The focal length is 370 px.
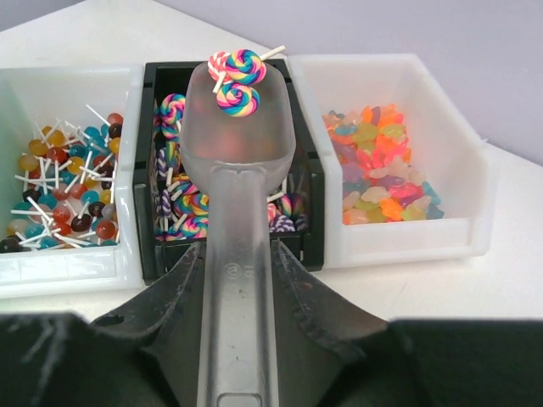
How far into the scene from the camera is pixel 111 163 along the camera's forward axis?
31.1cm

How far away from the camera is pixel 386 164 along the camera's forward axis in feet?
1.068

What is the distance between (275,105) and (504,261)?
0.757 feet

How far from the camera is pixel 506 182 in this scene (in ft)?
1.138

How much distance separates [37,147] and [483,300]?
14.85 inches

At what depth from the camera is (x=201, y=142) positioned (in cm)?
16.8

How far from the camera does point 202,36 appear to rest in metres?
0.486

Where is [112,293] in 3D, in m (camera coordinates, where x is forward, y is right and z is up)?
(0.251, -0.114, -0.064)

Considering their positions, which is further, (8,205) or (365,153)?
(365,153)

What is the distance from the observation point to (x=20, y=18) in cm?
52.8

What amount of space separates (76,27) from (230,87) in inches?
17.27

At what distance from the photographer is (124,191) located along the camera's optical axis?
8.42 inches

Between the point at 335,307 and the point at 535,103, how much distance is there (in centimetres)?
35.7

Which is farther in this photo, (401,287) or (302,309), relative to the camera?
(401,287)

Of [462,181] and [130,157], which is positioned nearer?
[130,157]

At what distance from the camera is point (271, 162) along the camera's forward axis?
0.168m

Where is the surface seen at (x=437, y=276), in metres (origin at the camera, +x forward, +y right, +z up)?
(0.282, 0.125, -0.055)

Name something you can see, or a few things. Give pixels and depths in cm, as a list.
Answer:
- black bin (148, 170): 22.5 cm
- translucent scoop (243, 144): 17.0 cm
- white bin (36, 268): 21.7 cm
